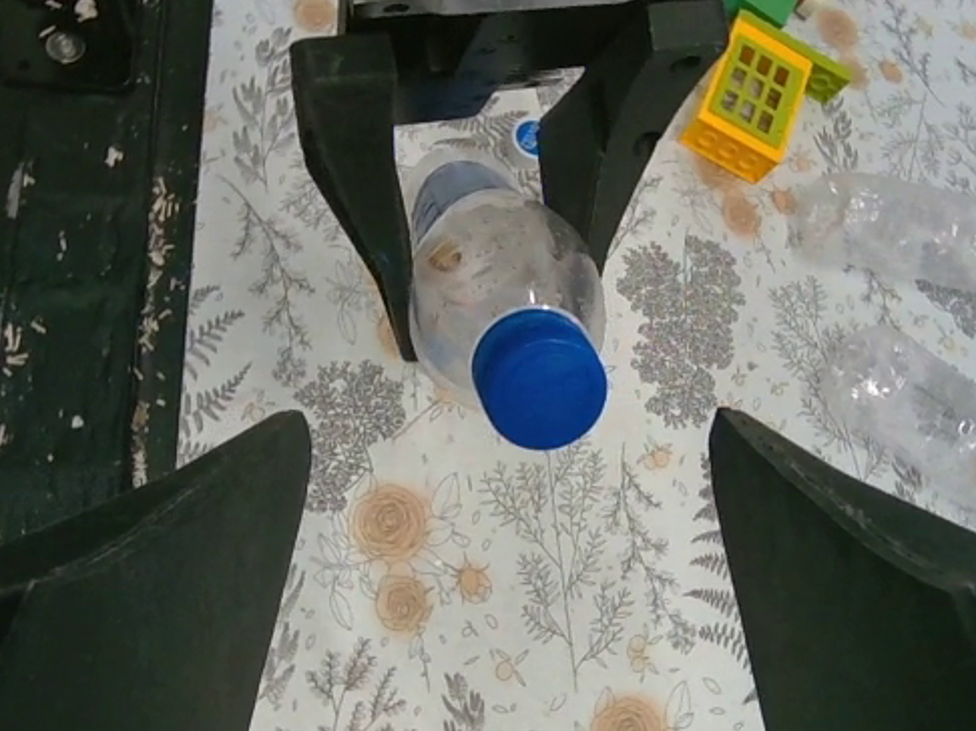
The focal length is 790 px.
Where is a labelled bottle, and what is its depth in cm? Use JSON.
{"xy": [509, 298], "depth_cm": 20.5}
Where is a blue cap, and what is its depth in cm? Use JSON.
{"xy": [537, 366], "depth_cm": 17.8}
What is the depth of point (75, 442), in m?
0.393
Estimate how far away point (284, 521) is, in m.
0.132
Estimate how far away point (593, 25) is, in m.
0.196
